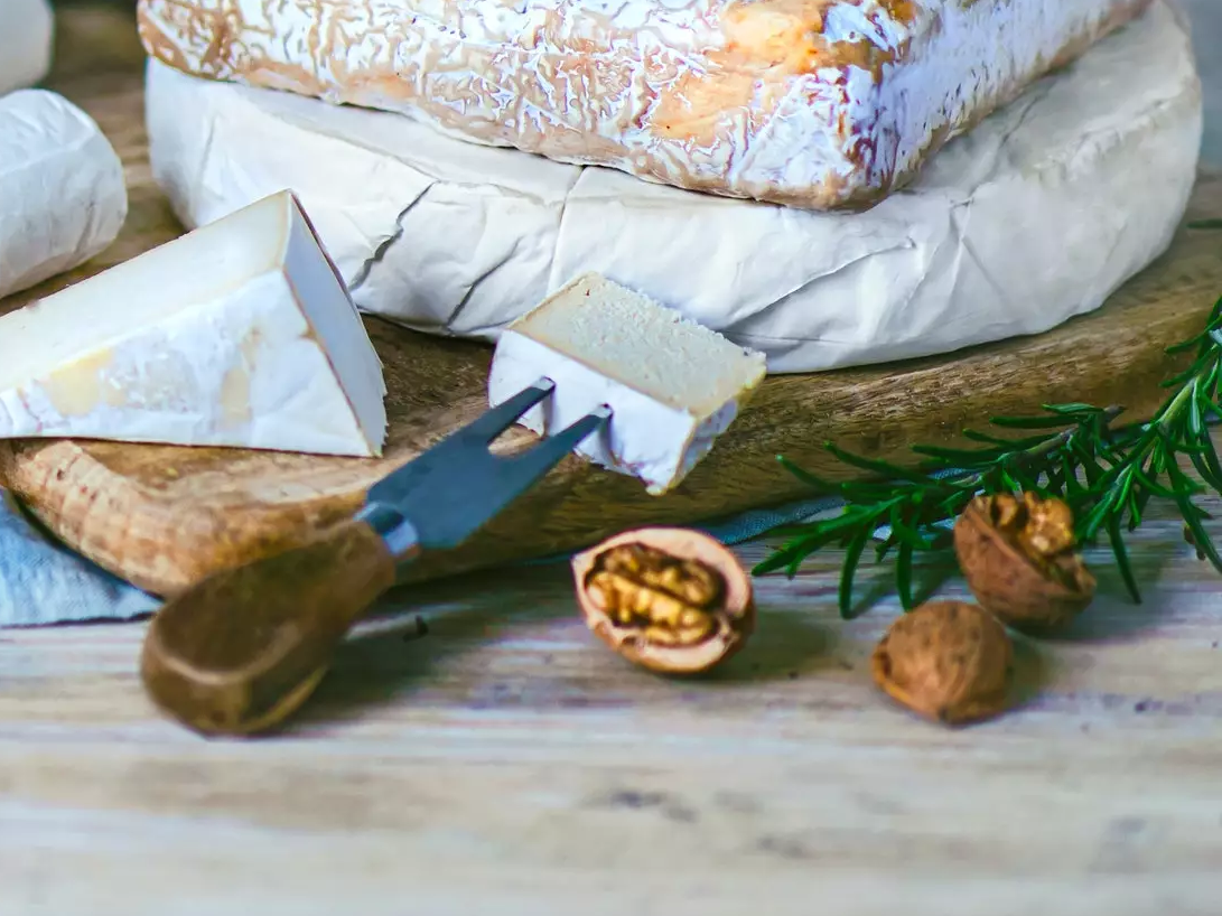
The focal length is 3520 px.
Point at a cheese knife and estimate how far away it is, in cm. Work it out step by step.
Location: (335, 578)
Endpoints: (158, 703), (605, 410)
Size in pixels = √((605 − 158)² + (703 − 410)²) = 534 px
True size ≈ 11.5 cm
Distance from the camera = focal length × true size ÷ size in pixels = 3520 × 11.5 ÷ 534 = 75.8 cm
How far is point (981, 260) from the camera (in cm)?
85.6
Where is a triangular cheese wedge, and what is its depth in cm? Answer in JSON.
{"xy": [176, 352], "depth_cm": 80.3}
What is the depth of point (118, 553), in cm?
79.9
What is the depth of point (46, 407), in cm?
81.2
